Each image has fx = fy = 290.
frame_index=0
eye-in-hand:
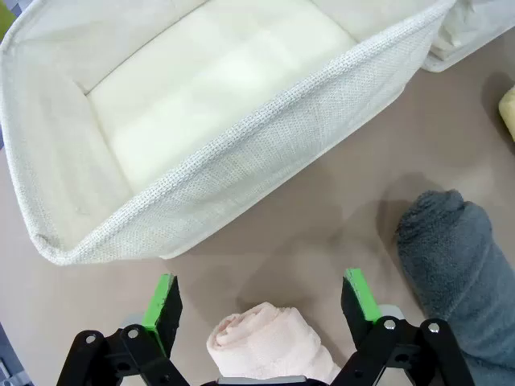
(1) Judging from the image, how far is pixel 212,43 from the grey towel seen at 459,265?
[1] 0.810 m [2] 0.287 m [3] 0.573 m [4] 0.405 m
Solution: [2] 0.287 m
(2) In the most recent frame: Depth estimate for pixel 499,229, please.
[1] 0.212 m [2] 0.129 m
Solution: [1] 0.212 m
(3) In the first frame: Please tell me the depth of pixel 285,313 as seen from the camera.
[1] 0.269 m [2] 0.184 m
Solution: [2] 0.184 m
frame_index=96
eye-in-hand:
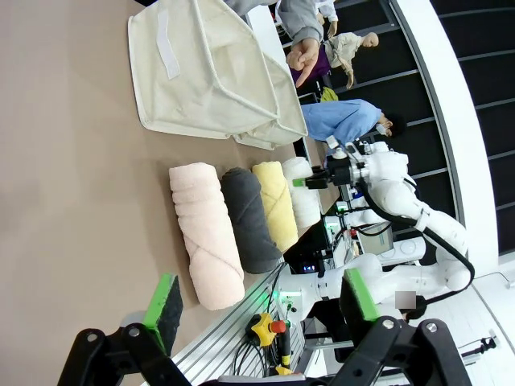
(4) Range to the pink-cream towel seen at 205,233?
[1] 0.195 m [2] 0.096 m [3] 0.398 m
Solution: [3] 0.398 m
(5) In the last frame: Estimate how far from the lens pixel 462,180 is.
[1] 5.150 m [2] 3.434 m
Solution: [2] 3.434 m
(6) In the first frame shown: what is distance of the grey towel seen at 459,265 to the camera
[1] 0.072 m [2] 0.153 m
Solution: [2] 0.153 m
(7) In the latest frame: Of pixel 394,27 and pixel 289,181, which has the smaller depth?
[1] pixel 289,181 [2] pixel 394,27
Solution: [1] pixel 289,181
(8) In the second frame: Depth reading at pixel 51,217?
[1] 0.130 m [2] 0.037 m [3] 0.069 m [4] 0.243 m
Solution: [4] 0.243 m
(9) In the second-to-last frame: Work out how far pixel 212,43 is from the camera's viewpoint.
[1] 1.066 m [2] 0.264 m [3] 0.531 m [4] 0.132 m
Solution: [2] 0.264 m
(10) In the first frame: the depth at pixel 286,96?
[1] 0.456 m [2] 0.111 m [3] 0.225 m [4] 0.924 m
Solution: [2] 0.111 m
